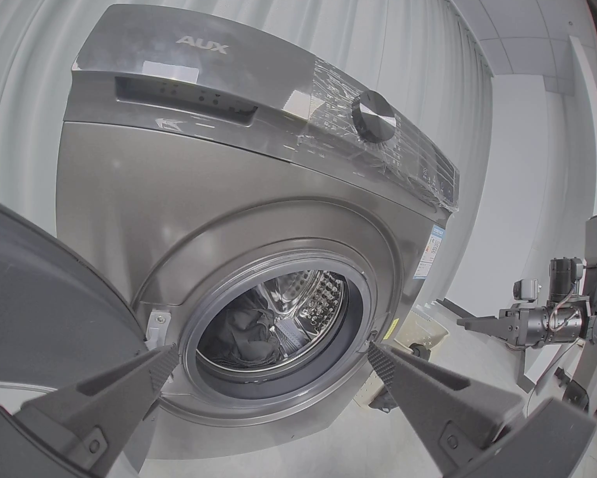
Of the washing machine near [207, 179] and pixel [435, 110], the shallower in depth is the washing machine near [207, 179].
The Euclidean distance from the washing machine near [207, 179] to pixel [225, 282] measures eleven centimetres.
When pixel [309, 397] and pixel [246, 203] are compared by camera distance, the farther is pixel [309, 397].
